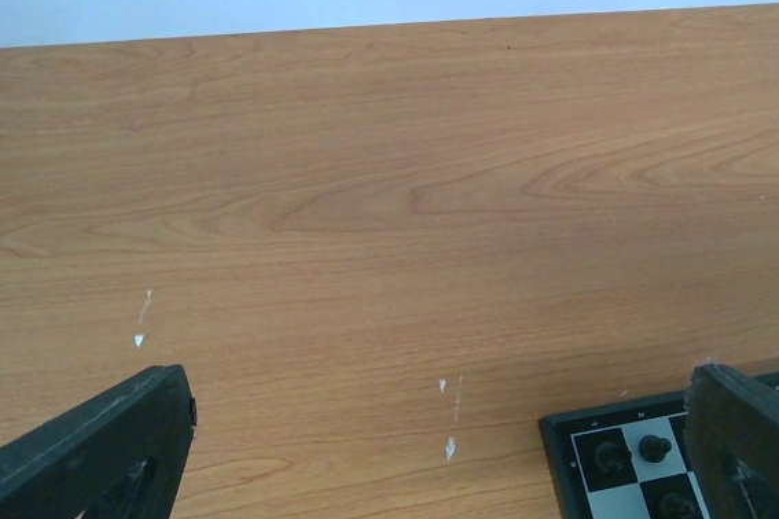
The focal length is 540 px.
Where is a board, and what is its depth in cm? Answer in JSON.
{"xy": [599, 501], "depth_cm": 31.0}
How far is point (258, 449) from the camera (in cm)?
32.9
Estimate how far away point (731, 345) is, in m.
0.377
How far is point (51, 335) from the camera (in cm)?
35.7
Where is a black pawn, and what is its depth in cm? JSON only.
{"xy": [612, 457], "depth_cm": 31.9}
